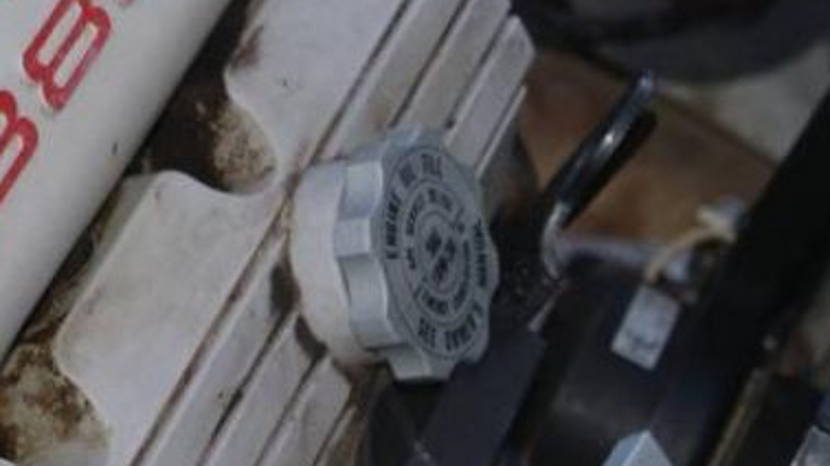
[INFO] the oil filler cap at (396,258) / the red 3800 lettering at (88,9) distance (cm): 10.3
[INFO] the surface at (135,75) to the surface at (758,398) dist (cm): 25.3
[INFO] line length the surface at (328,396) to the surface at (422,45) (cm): 9.9
